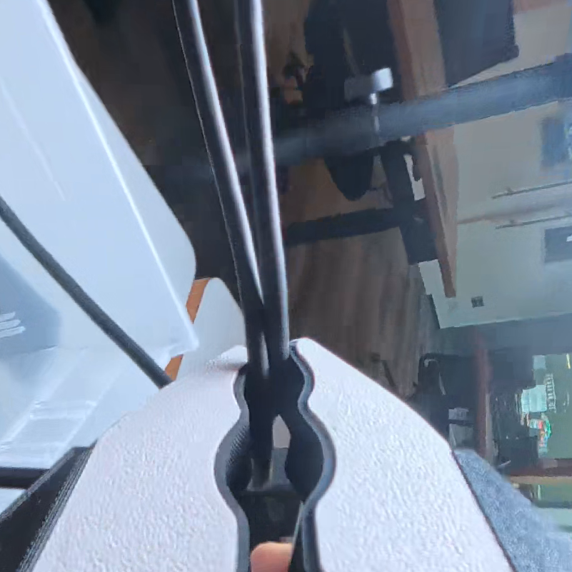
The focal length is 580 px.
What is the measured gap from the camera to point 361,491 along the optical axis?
83mm

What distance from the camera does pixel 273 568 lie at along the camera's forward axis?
28.8cm

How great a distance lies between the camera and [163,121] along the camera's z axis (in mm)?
1843

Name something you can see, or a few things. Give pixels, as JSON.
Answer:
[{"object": "black USB cable", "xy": [258, 121]}]

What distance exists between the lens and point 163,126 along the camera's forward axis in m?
1.839

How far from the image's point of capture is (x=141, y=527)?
0.247ft

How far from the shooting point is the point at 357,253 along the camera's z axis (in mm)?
3838

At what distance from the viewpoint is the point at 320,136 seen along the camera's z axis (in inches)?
16.90
